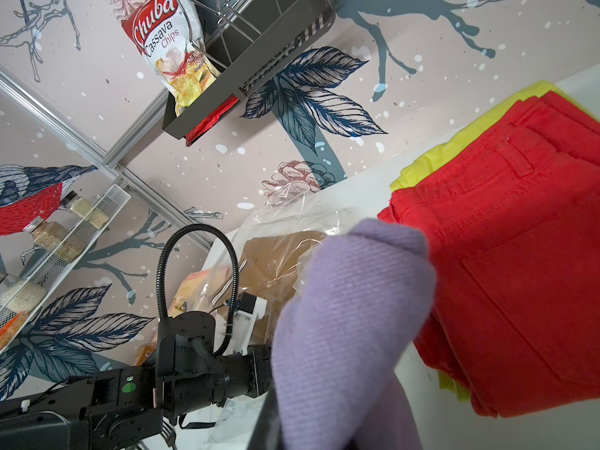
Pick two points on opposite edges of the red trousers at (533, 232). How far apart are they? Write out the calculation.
Physical size ≈ 28.1 cm
Edge pixels: (511, 109), (564, 403)
Size in pixels = sqrt((564 - 511)^2 + (403 - 109)^2) = 299 px
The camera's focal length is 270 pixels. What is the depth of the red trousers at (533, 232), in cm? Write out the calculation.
Distance from the camera = focal length * physical size / size in pixels = 270 * 28.1 / 299 = 25.4 cm
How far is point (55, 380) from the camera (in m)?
0.65
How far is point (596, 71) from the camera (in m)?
0.46
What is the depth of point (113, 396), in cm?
31.7
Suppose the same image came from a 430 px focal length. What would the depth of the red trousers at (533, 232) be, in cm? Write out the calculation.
Distance from the camera = focal length * physical size / size in pixels = 430 * 28.1 / 299 = 40.4 cm
